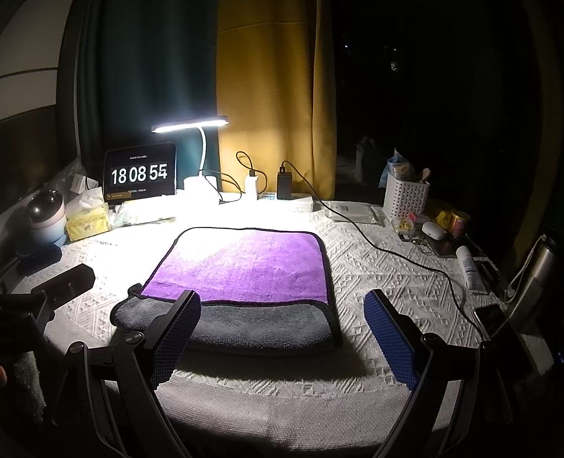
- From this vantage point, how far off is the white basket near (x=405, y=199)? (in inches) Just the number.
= 20.0
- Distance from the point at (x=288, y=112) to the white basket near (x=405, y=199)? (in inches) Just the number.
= 14.5
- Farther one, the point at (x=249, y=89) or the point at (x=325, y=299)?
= point at (x=249, y=89)
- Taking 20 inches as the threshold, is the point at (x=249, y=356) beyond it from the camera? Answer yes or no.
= no
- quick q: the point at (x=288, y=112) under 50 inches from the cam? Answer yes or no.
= yes
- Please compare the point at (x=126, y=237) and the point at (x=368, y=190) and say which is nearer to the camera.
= point at (x=126, y=237)
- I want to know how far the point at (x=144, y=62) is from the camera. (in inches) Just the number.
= 17.9
